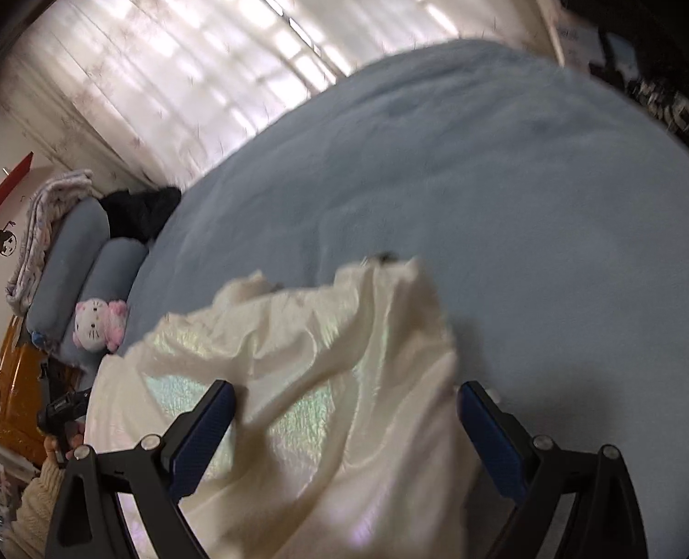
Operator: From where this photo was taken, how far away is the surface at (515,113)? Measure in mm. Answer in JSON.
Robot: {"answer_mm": 274}
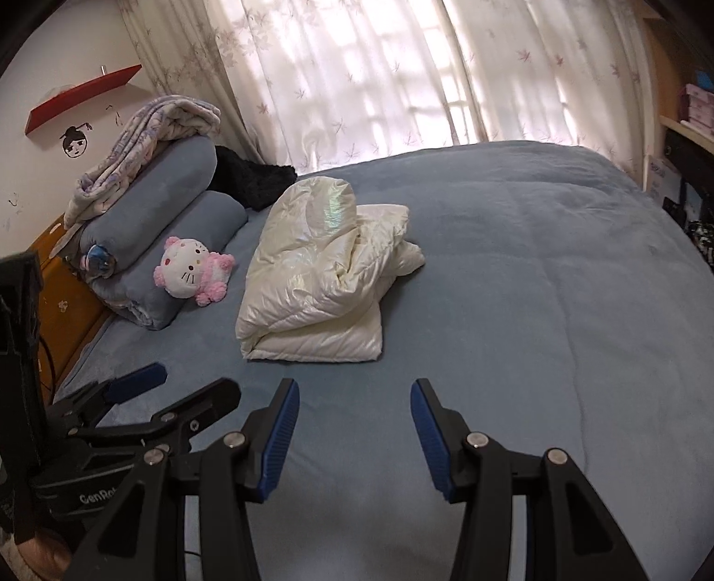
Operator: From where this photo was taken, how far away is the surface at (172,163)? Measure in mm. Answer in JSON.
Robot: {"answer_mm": 723}
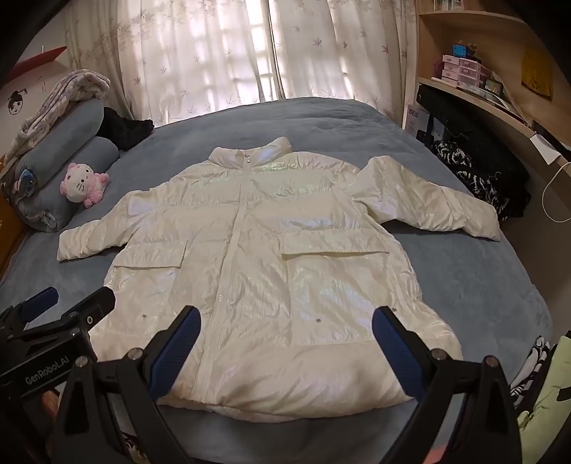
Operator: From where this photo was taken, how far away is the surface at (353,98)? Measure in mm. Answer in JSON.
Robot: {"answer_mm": 1140}
